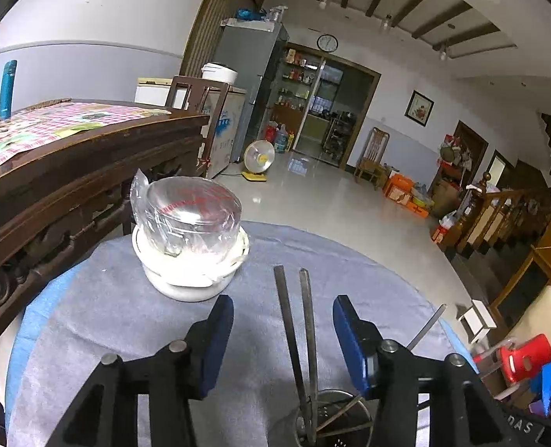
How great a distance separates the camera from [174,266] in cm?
27.4

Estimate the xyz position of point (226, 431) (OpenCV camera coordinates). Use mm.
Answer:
(-59, 235, 192)

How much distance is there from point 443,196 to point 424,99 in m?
1.90

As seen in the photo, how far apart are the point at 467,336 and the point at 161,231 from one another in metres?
2.16

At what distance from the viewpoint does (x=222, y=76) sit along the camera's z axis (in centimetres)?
177.6

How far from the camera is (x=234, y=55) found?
2.19 meters

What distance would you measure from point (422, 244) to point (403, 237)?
338 mm

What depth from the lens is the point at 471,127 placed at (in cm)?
331.7

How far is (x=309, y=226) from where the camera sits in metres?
2.11

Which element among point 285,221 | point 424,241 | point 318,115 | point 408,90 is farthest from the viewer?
point 318,115

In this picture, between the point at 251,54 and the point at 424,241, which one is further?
the point at 424,241

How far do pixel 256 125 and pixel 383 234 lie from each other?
210.2cm

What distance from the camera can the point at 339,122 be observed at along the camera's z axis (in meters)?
4.40

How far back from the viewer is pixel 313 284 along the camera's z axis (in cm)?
46.2

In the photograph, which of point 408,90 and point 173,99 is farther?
point 408,90

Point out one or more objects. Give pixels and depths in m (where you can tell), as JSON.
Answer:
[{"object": "dark wooden table", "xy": [67, 175]}, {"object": "plastic-wrapped glass lid", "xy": [188, 241]}, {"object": "grey cloth", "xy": [126, 323], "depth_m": 0.268}, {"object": "round metal utensil holder", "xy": [323, 436]}]

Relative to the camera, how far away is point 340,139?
454.8 cm

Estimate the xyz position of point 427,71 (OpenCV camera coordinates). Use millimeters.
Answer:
(2785, -2914, 3108)
